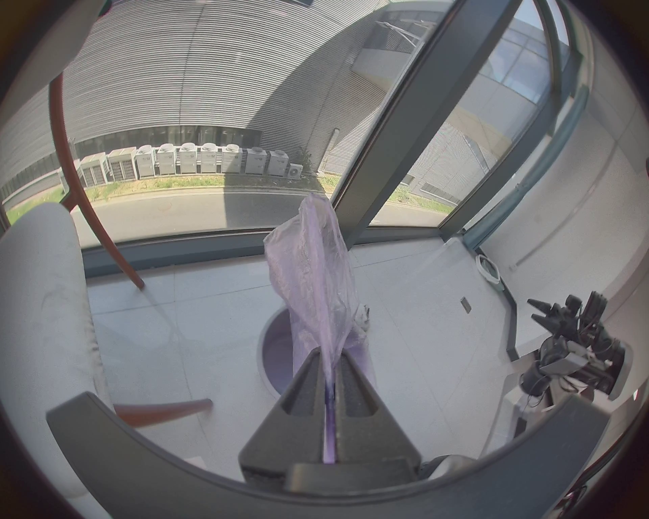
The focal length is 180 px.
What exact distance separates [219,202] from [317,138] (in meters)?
0.37

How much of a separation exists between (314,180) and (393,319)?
0.67 meters

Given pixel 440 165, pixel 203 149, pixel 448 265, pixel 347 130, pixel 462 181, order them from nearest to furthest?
pixel 203 149
pixel 347 130
pixel 440 165
pixel 462 181
pixel 448 265

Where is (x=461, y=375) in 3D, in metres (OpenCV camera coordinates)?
(0.730, 0.618, 0.686)

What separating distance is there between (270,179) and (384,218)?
0.76 m

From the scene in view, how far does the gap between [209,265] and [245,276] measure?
5.37 inches

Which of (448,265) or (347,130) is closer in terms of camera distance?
(347,130)

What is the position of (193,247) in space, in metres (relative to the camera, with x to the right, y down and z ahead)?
(-0.444, -0.044, 0.510)

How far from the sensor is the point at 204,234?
0.56 metres

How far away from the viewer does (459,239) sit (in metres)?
1.98

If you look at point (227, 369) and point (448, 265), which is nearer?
point (227, 369)

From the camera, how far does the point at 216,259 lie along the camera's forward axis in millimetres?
571

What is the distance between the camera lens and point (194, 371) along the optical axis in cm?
35.7

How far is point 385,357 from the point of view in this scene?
61.1 cm

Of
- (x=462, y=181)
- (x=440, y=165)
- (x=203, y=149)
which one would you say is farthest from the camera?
(x=462, y=181)

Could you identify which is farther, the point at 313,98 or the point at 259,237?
the point at 259,237

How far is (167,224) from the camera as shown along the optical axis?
0.47m

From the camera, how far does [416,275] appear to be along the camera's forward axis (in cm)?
102.5

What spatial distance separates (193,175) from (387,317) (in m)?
0.89

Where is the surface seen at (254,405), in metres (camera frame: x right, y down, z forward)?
(-0.190, 0.392, 0.370)

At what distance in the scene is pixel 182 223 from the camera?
0.50m

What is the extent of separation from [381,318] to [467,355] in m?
0.70

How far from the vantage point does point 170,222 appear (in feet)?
1.53
